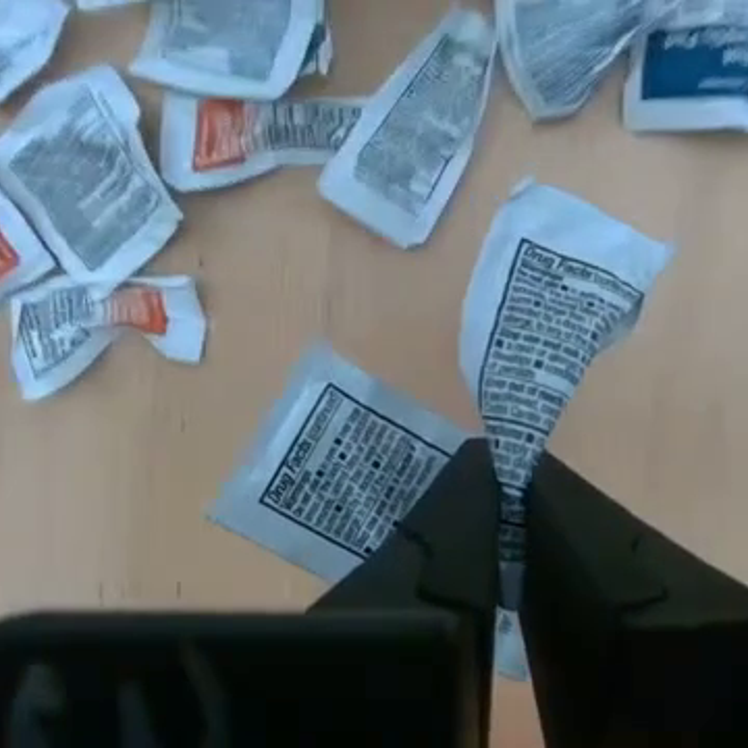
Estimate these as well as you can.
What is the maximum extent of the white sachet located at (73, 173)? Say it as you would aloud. six centimetres
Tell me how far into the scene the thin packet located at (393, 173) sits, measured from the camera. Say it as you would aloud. eighteen centimetres
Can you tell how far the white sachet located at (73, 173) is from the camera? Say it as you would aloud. nineteen centimetres
